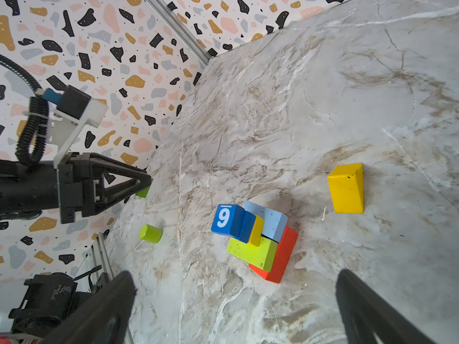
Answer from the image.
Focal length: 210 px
Measured at the fingertips, my distance to the lime slab at (252, 251) is 5.8 inches.
The forward distance from the fingertips along the gripper's pointing direction to the light blue slab at (273, 222) is 4.7 inches.
